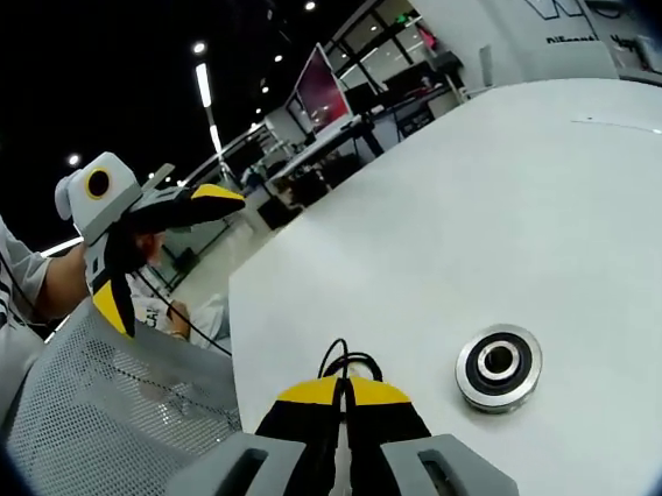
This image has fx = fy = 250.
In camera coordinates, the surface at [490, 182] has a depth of 228 mm.
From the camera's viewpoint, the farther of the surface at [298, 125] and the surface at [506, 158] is the surface at [298, 125].
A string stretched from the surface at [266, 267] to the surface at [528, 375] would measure 389 mm.
